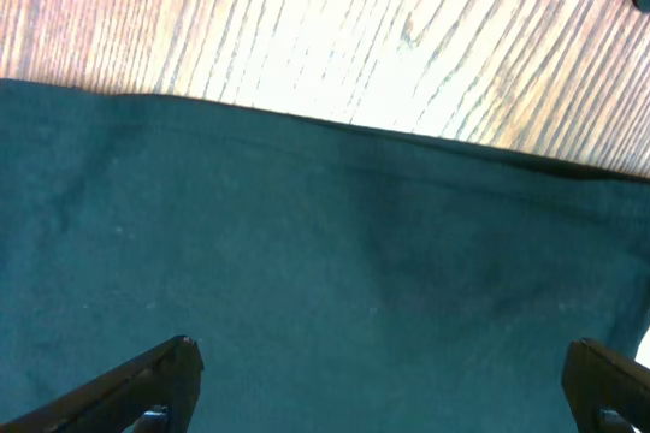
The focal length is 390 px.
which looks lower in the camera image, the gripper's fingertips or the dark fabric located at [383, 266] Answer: The gripper's fingertips.
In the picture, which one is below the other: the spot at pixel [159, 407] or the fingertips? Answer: The spot at pixel [159, 407].
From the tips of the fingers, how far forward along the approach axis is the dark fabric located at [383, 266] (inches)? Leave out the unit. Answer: 4.1
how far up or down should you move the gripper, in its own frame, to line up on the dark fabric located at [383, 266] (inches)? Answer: 1.6 down
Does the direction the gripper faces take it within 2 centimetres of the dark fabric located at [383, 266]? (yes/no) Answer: No.
